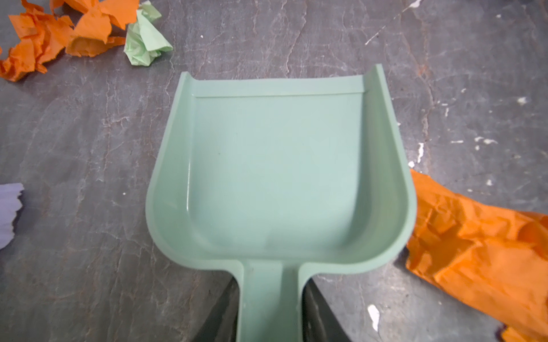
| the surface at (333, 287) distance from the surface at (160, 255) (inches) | 4.3 |
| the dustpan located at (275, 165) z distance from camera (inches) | 5.1 |
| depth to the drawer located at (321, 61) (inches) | drawer not found |
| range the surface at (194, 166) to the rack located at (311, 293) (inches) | not in this picture |
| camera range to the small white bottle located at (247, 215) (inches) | no small white bottle in this image |
